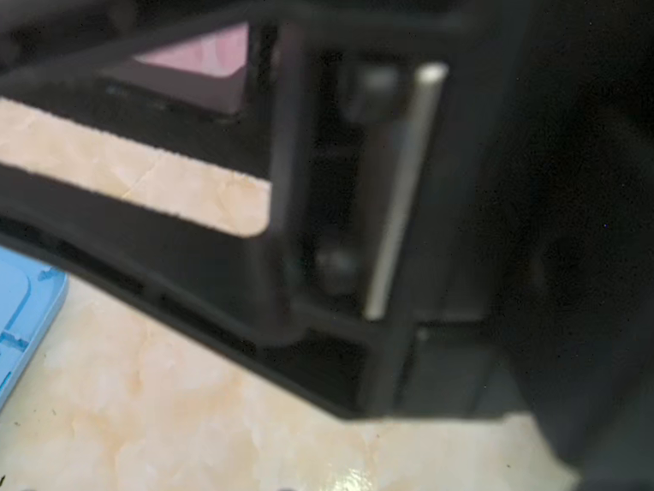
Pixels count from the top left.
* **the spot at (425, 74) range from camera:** 4.9 cm
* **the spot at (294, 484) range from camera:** 31.9 cm
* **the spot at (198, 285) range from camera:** 7.3 cm
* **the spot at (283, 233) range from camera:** 6.9 cm
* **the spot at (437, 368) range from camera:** 7.4 cm
